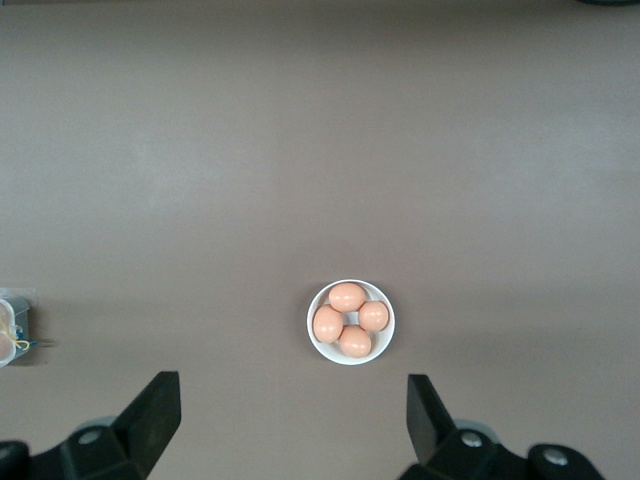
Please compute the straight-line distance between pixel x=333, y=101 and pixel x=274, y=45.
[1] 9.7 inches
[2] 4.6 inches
[2]
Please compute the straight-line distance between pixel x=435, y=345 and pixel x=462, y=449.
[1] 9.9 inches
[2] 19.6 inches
[2]
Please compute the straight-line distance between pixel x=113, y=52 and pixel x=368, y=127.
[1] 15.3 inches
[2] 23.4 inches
[1]
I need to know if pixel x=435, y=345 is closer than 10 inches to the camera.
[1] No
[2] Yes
[1]
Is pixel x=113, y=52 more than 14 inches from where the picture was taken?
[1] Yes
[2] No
[1]
